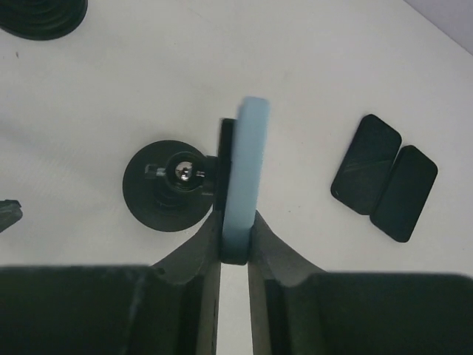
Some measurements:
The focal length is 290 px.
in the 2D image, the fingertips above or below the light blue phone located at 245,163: below
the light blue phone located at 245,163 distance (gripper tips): 0.040 m
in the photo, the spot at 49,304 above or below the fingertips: below
